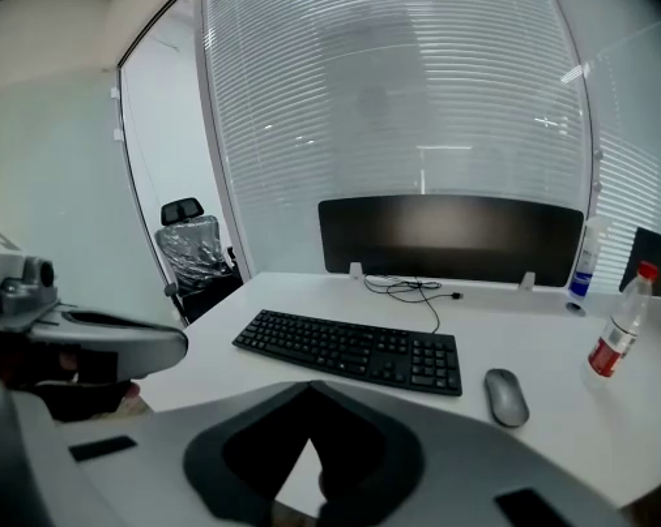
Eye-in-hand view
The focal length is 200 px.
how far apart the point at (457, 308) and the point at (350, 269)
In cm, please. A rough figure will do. Around 33 cm
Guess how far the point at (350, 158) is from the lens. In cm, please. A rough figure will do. Around 56 cm
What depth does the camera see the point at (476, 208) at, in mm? Around 458 mm
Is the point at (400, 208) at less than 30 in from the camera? Yes
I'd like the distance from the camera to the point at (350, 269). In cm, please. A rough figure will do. Around 64 cm
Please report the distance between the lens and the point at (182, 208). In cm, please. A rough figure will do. Around 134 cm
